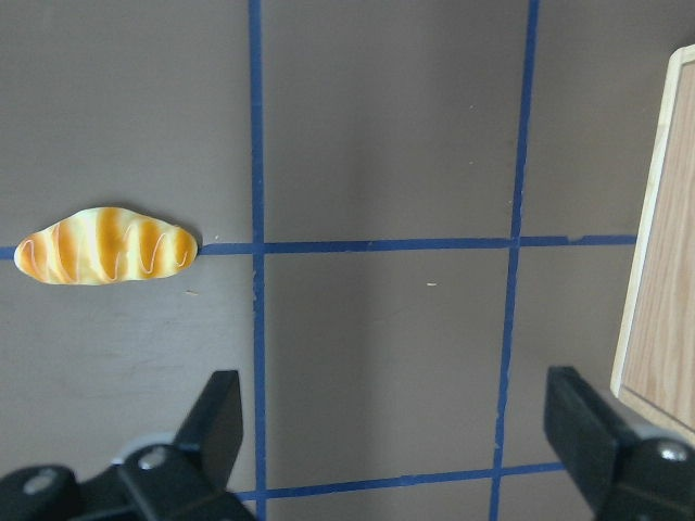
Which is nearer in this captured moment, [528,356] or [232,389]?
[232,389]

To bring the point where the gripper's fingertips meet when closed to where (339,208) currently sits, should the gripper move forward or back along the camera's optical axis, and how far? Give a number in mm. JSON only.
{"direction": "forward", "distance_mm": 292}

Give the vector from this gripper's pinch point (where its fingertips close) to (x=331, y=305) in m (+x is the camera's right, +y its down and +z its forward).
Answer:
(-0.034, 0.004, 0.307)

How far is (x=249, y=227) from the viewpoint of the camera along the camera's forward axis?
442 millimetres

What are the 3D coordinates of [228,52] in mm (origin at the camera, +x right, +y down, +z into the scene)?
(-104, -168, 414)

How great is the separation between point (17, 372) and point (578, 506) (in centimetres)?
57.1

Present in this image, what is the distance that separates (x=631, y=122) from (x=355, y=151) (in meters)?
0.26

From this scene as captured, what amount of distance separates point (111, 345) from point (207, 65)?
0.25 meters

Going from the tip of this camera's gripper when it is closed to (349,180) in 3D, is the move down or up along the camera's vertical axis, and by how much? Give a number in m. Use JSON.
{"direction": "up", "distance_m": 0.107}

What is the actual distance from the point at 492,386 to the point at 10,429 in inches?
17.49

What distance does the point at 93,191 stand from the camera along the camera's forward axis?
418 millimetres

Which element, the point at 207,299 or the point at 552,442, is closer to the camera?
the point at 552,442

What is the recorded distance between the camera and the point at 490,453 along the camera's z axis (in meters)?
0.52

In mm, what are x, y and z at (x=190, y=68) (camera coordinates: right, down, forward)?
(-135, -154, 412)

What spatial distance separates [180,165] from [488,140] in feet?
0.89

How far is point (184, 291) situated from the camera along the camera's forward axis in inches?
17.47

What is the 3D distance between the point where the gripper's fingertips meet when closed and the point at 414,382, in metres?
0.35

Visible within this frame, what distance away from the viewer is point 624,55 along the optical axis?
1.523 feet

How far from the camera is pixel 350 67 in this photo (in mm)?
431

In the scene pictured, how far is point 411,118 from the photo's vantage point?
44.6cm

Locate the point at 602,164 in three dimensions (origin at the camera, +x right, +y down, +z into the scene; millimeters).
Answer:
(233, -89, 481)

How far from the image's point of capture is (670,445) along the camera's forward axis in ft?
0.34

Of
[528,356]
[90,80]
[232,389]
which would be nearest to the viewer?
[232,389]

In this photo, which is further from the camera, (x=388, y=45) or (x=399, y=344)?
(x=399, y=344)

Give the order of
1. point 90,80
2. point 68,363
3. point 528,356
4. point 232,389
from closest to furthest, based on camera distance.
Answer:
1. point 232,389
2. point 90,80
3. point 68,363
4. point 528,356

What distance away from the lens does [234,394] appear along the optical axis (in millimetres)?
135

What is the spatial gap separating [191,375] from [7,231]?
192 millimetres
